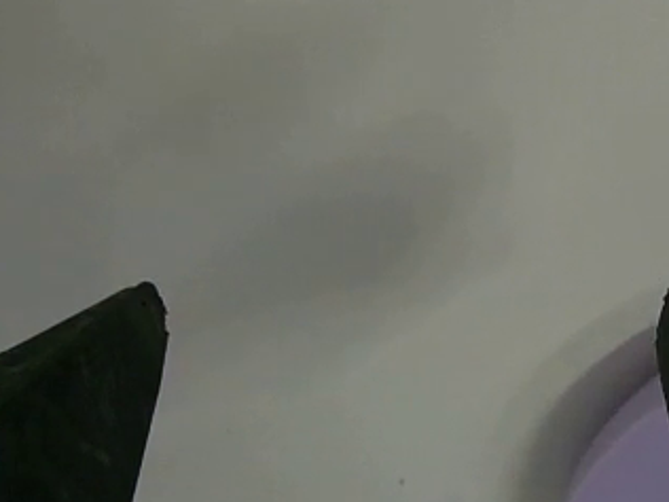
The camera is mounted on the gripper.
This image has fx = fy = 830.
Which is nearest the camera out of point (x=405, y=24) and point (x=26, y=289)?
point (x=405, y=24)
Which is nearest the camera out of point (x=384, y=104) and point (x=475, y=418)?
point (x=384, y=104)
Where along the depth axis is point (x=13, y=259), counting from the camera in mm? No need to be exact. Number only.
237
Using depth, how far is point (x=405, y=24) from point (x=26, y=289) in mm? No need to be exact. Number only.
129
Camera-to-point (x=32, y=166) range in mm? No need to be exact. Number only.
220
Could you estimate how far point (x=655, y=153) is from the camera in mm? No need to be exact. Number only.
218
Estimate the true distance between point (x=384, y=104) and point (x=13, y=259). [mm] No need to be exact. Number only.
109
